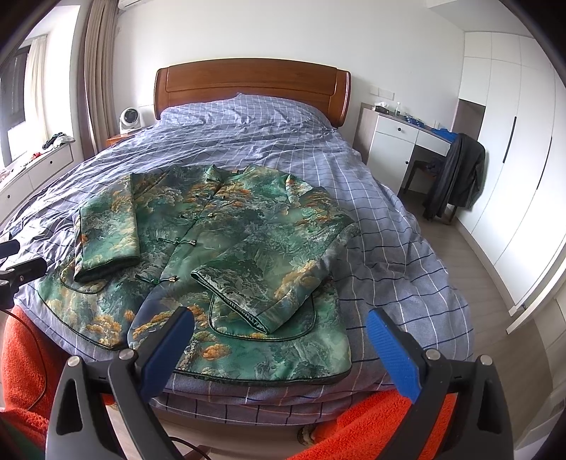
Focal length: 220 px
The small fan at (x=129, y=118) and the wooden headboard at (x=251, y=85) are fifty-four inches apart.
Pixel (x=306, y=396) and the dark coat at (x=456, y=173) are seventy-eight inches apart.
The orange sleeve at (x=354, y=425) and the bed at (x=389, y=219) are twenty inches apart.
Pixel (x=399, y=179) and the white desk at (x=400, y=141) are fifteen inches apart.
